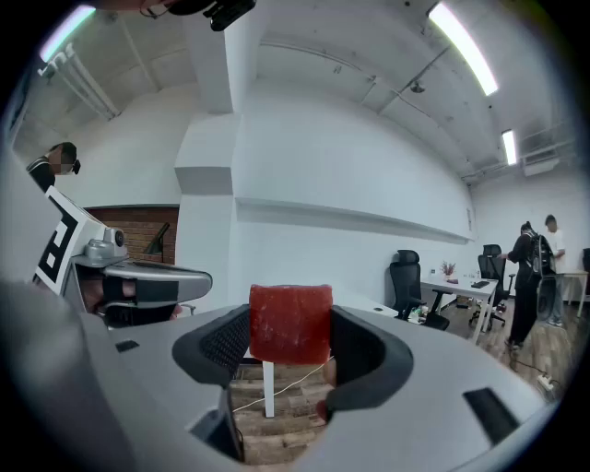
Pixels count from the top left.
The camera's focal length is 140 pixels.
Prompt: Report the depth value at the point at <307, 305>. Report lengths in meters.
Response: It's about 0.09 meters away.

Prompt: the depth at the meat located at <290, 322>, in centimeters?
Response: Around 8 centimeters.

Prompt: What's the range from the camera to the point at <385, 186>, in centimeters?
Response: That's 124 centimeters.

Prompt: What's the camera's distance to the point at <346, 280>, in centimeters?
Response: Depth: 123 centimeters.

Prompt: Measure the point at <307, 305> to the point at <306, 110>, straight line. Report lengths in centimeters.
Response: Approximately 167 centimeters.

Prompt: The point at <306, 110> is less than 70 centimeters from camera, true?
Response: no

